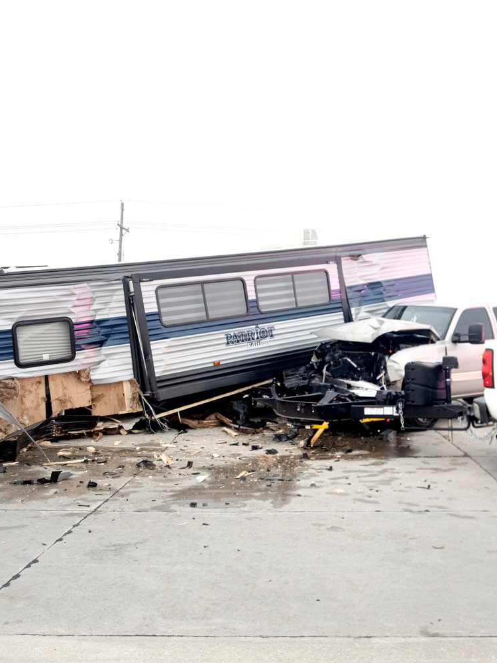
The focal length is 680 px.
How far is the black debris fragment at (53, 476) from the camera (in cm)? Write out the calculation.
Edges: (37, 482), (69, 471)
True size: about 40.1 cm
Size in pixels = sqrt((69 - 37)^2 + (482 - 471)^2) = 34 px
Distance = focal length * true size / size in pixels = 680 * 40.1 / 34 = 802.0 cm
